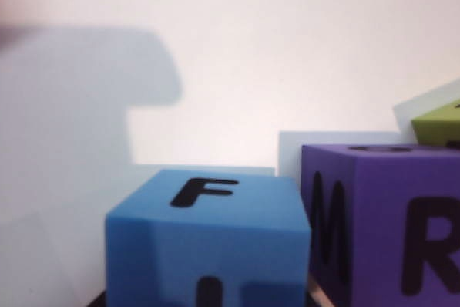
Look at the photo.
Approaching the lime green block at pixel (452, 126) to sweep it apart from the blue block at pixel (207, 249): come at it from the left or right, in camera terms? left
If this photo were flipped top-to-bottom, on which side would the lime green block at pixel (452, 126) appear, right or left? right
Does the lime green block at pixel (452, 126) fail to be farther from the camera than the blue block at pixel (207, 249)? no
